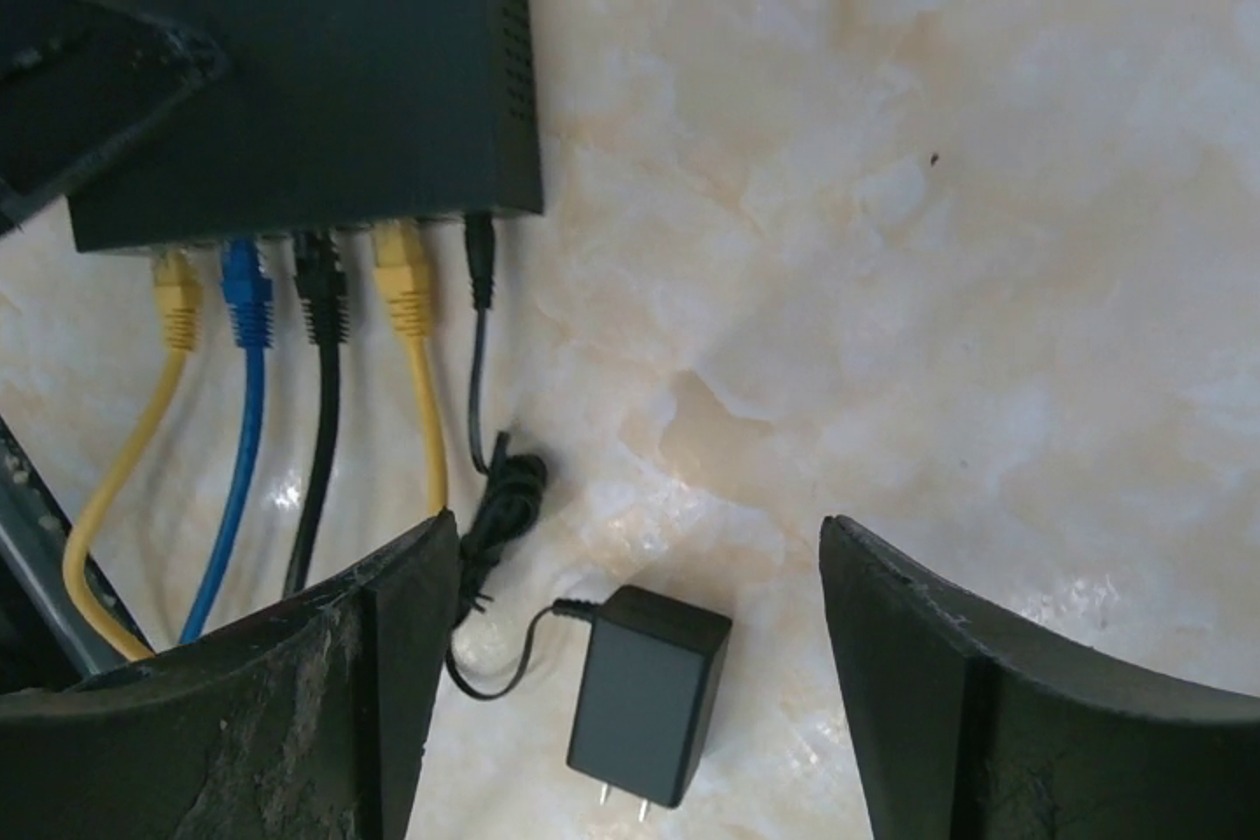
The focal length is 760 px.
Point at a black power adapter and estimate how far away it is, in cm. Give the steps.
Pixel: (648, 695)
Edges: (621, 788), (666, 597)
Apparent size = sqrt((666 - 621)^2 + (788 - 597)^2) = 196 px
Physical size ≈ 5.3 cm
Depth = focal length * physical size / apparent size = 760 * 5.3 / 196 = 20.6 cm
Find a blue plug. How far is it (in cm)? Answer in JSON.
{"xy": [244, 282], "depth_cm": 23.4}
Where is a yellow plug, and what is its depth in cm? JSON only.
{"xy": [177, 289], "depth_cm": 24.4}
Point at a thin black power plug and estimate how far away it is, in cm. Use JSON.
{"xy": [482, 251], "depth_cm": 21.0}
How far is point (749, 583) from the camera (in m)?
0.21
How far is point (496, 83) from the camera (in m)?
0.19
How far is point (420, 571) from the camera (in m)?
0.12
